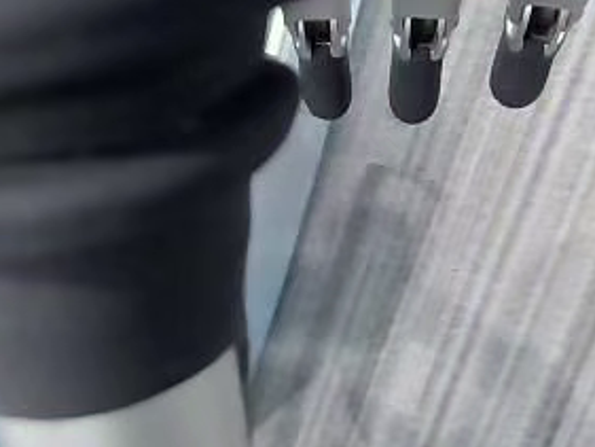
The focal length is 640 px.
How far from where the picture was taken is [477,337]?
0.594m

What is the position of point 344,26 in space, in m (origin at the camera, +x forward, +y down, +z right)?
(0.140, -0.043, 0.010)

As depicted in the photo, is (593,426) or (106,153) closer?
(106,153)

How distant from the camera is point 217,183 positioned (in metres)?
0.061

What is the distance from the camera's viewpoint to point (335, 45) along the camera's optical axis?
0.474 feet

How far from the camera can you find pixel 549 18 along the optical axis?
0.437ft

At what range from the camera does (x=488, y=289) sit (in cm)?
58.9

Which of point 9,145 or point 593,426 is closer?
point 9,145

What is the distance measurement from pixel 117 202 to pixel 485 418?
597 mm

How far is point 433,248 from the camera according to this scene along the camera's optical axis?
621 mm

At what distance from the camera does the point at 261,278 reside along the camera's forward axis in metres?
0.586

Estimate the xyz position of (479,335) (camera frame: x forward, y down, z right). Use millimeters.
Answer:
(594, 108, 173)

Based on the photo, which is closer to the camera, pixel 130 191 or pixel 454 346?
pixel 130 191

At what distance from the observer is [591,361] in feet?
1.754

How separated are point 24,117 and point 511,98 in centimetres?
14.5

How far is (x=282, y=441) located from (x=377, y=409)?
125 millimetres

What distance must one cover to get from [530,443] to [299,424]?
0.830ft

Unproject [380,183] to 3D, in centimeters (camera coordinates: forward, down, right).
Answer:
(65.6, -4.1, 8.6)

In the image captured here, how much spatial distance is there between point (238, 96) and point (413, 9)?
95 mm

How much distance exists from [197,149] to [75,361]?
2.2 cm

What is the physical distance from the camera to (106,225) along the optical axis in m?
0.057
